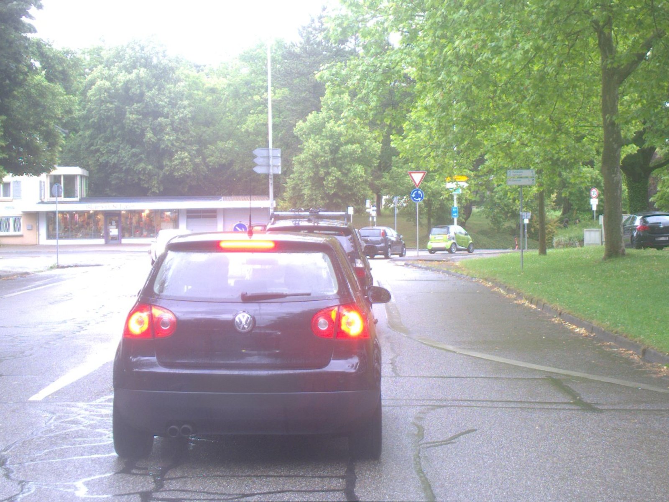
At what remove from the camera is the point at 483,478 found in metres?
8.77

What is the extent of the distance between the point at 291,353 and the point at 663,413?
467 centimetres

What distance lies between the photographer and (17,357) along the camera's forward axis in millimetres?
16567

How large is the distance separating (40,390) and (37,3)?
8.69m

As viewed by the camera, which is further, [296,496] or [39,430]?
[39,430]

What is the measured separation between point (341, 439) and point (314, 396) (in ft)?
1.09

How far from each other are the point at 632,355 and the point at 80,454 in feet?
32.4

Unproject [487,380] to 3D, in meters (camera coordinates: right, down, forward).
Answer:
(1.54, 1.29, 14.43)

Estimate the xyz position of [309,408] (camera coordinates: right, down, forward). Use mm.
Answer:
(-148, 929, 8500)

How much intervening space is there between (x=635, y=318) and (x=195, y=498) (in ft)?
43.9

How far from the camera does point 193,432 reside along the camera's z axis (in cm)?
874

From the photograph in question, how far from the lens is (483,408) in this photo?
40.3 feet

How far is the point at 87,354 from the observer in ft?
55.8

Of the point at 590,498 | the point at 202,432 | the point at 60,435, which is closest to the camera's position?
the point at 590,498

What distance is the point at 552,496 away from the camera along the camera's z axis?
27.2 feet

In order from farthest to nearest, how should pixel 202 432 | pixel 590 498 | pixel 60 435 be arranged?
pixel 60 435
pixel 202 432
pixel 590 498

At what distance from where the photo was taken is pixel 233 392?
27.9 feet

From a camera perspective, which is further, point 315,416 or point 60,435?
point 60,435

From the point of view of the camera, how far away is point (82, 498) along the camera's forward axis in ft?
26.4

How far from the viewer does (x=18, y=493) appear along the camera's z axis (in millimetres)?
8225

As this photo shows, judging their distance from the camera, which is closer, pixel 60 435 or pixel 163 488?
pixel 163 488

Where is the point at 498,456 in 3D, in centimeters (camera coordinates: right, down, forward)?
(110, 137, 965)

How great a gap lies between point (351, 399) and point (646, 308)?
48.3ft
